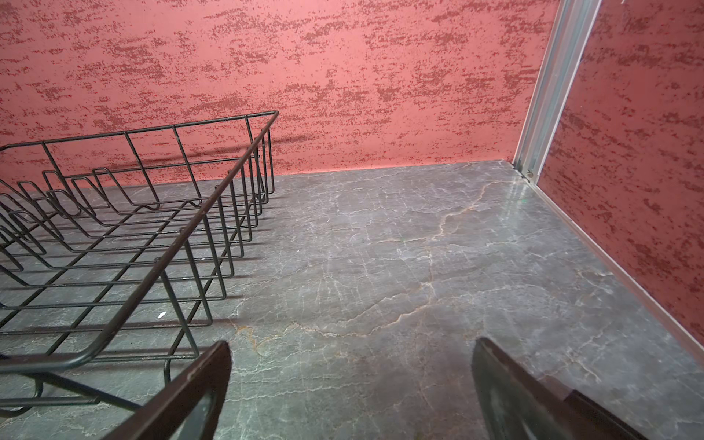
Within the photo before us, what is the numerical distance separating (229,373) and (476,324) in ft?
0.650

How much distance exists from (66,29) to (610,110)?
0.780 m

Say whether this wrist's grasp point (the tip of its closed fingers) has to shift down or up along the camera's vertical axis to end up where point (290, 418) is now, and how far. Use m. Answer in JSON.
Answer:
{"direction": "down", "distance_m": 0.085}

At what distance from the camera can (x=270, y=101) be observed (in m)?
0.426

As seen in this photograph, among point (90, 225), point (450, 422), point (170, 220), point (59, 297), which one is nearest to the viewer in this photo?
point (450, 422)

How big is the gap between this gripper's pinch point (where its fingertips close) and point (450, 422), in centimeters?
12.7

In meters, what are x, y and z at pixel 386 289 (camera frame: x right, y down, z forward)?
(0.039, 0.072, 0.250)

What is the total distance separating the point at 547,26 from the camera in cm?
35.1

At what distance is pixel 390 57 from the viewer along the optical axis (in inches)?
14.98

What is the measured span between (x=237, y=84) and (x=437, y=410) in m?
0.479

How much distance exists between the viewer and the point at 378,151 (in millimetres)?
467

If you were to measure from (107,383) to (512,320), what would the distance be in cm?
34.5

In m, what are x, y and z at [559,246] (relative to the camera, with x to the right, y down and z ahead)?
(0.230, 0.033, 0.269)

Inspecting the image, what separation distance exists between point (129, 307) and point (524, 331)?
268 millimetres

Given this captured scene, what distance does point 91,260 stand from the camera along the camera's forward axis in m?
0.329

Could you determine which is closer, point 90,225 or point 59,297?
point 59,297

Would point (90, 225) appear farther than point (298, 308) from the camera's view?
Yes

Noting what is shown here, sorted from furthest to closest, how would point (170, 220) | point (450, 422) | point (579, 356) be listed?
1. point (170, 220)
2. point (579, 356)
3. point (450, 422)

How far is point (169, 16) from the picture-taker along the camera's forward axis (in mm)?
368

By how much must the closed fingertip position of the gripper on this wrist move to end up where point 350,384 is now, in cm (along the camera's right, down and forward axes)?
(0.3, 7.1, 9.4)

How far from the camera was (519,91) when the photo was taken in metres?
0.397

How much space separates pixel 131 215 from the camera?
40.4 centimetres

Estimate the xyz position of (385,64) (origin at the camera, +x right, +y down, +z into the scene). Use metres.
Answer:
(0.058, -0.218, 0.386)

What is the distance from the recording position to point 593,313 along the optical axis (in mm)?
210

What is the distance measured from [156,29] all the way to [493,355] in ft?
1.795

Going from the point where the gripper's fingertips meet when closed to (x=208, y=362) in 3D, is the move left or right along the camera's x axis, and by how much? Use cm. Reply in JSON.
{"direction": "left", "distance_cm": 4.6}

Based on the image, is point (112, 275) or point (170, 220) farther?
point (170, 220)
